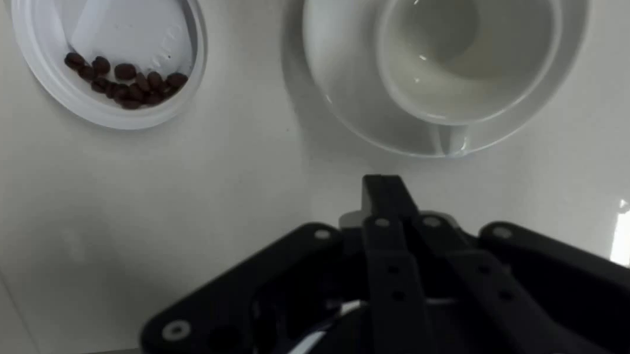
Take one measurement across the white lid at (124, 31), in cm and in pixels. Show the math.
True span ≈ 9.4 cm
Endpoints: (15, 31), (205, 31)
Apparent span = 205 - 15 = 190 px
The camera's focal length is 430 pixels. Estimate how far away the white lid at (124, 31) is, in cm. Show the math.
Distance from the camera = focal length * true span / apparent span = 430 * 9.4 / 190 = 21.3 cm
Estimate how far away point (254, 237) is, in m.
0.261
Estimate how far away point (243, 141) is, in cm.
23.6
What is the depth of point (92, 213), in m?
0.265
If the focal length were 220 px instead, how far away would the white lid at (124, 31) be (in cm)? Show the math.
Distance from the camera = focal length * true span / apparent span = 220 * 9.4 / 190 = 10.9 cm
